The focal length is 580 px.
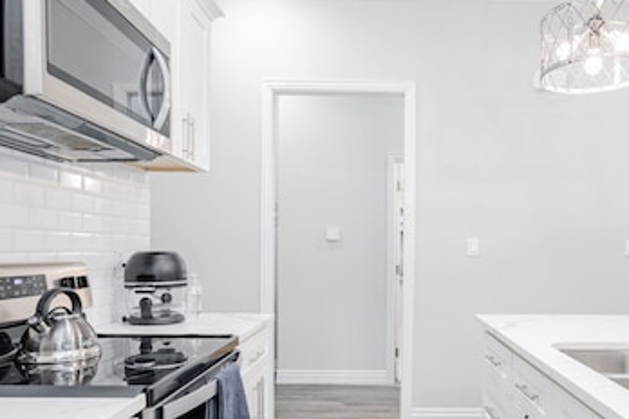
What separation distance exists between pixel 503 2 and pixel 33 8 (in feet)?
10.4

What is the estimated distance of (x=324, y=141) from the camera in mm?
4896

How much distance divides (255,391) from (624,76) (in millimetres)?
2928

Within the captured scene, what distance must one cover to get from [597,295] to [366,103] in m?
2.38

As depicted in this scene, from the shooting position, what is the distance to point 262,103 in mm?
3865

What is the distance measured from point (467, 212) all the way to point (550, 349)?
6.56ft

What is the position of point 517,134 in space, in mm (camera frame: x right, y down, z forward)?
(1329, -486, 3695)

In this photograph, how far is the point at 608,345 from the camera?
1918 millimetres

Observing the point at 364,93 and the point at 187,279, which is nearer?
the point at 187,279

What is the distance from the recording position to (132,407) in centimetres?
122

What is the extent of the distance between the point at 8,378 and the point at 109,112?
2.31 feet

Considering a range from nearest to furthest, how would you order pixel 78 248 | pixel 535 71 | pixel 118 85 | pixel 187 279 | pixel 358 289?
pixel 118 85 < pixel 78 248 < pixel 187 279 < pixel 535 71 < pixel 358 289

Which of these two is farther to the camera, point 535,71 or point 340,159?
point 340,159

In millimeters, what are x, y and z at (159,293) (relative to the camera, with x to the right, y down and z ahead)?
(-612, 346, 2420)

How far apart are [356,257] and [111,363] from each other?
3.38 metres

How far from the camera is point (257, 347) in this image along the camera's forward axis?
244 cm

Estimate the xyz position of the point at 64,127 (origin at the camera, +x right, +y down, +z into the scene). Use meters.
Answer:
(-0.64, -0.21, 1.63)

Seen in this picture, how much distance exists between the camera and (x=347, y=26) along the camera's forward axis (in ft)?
12.7

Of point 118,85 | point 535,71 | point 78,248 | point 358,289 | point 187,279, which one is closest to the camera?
point 118,85

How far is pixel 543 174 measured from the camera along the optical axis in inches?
144

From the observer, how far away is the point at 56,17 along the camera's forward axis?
141 cm

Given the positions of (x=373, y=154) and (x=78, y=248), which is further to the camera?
(x=373, y=154)

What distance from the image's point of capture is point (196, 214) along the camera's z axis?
3.87 metres
